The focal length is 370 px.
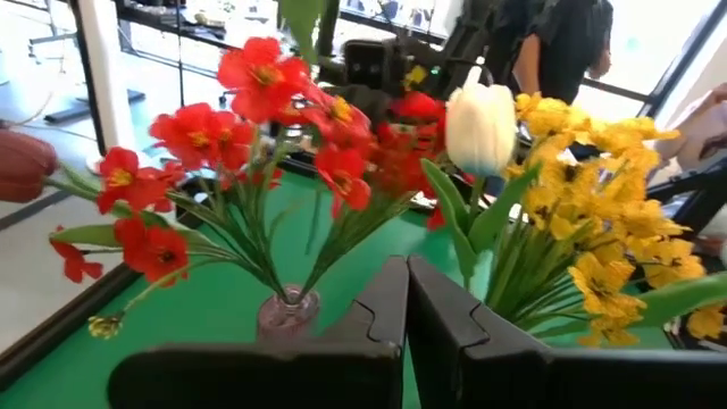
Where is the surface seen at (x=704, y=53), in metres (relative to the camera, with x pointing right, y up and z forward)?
(2.302, 1.051, 2.491)

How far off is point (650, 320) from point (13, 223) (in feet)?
6.856

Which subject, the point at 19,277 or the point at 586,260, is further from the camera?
the point at 19,277

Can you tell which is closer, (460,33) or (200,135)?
(200,135)

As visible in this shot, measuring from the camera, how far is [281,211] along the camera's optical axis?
0.601 meters

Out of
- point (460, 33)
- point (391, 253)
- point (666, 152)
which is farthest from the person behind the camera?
point (666, 152)

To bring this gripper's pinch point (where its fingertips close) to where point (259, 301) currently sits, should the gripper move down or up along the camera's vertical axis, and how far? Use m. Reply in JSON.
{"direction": "down", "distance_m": 0.093}

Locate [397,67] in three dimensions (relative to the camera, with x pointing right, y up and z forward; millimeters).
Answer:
(28, 130, 340)

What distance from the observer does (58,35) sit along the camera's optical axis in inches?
122.61

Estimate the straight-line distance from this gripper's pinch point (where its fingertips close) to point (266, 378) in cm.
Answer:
7.8

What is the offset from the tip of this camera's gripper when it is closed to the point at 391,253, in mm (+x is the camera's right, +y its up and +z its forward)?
(28, -53, 467)

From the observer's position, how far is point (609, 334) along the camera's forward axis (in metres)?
0.178

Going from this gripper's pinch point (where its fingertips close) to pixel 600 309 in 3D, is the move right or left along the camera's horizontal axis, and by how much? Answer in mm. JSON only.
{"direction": "right", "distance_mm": 100}

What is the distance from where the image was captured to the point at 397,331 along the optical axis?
0.062 meters

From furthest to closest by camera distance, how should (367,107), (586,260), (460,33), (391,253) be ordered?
(391,253) → (460,33) → (367,107) → (586,260)

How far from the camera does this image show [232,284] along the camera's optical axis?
1.486ft

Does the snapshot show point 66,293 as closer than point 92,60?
Yes

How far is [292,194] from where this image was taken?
652mm

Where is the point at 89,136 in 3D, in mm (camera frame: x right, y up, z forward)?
(-1658, 425, 2173)

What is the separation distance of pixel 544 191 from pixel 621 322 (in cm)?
7.2

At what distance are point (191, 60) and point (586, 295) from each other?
380.3 centimetres

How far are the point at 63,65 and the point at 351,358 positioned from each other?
3870 mm

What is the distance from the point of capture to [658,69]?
268.9 centimetres

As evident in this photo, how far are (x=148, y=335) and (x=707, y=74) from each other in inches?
135.85

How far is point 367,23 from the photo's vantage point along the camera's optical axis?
290.7cm

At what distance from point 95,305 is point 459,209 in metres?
0.383

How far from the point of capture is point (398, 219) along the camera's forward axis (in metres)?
0.664
